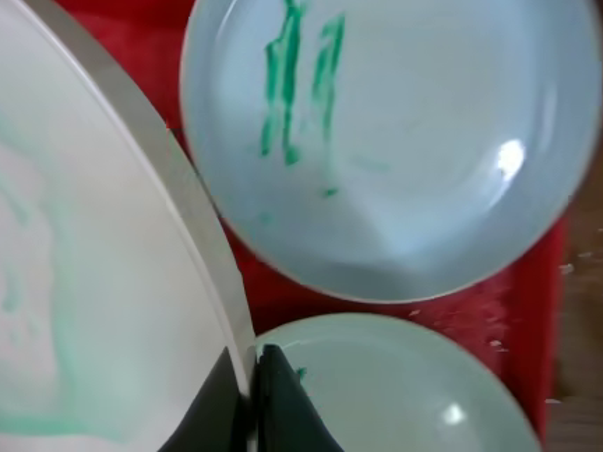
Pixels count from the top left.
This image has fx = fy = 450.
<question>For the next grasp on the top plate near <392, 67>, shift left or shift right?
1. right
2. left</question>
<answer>1. right</answer>
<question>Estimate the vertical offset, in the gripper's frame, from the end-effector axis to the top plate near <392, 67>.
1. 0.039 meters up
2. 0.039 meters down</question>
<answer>1. 0.039 meters up</answer>
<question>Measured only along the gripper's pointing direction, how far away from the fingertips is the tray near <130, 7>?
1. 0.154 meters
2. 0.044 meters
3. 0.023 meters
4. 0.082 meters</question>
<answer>1. 0.154 meters</answer>
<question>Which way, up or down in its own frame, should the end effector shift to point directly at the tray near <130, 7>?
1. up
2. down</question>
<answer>1. up</answer>
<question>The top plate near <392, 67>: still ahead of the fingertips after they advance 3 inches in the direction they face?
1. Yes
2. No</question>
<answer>1. Yes</answer>
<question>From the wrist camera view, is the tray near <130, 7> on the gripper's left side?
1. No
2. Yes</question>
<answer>2. Yes</answer>
